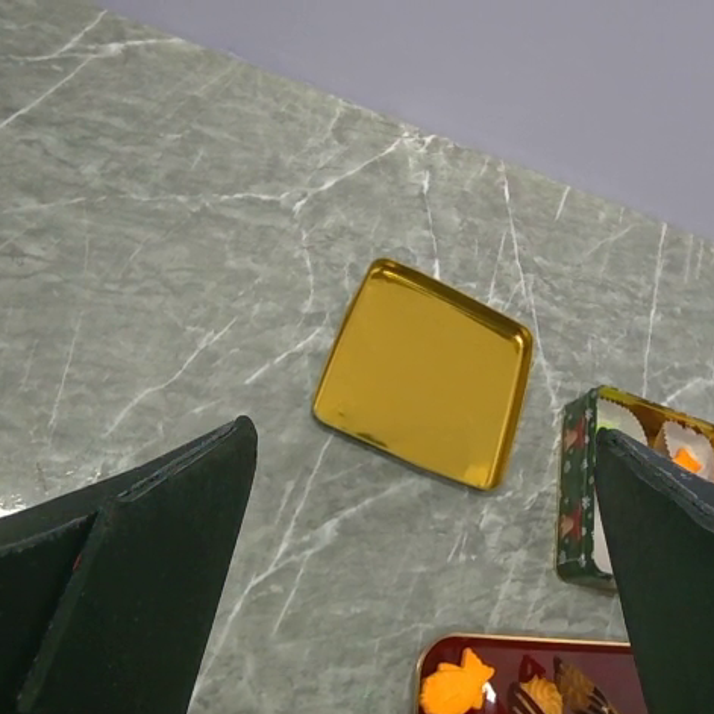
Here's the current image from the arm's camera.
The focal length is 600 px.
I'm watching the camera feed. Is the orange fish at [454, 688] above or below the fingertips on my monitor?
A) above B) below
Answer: B)
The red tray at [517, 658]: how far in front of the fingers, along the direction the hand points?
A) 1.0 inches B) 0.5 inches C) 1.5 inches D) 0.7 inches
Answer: C)
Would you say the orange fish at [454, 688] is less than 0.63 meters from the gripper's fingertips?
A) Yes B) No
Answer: A)
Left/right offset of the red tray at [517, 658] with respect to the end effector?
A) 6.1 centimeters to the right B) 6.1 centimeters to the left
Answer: A)
